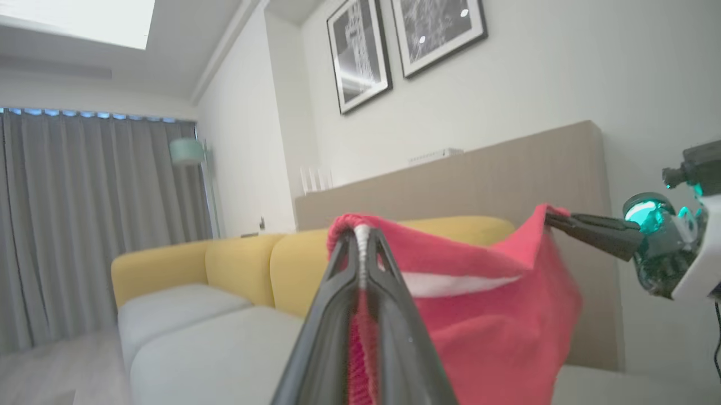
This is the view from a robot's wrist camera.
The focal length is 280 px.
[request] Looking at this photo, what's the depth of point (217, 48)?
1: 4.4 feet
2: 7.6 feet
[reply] 2
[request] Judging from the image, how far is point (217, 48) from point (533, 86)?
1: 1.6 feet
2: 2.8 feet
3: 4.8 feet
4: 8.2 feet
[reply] 4
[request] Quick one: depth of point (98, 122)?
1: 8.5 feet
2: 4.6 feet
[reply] 1
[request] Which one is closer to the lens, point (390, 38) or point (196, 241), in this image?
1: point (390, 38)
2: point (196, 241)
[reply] 1
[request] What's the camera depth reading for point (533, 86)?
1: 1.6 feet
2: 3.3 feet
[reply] 2
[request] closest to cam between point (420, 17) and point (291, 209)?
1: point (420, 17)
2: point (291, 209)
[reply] 1
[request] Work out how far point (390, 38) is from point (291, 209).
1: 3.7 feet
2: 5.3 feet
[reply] 1
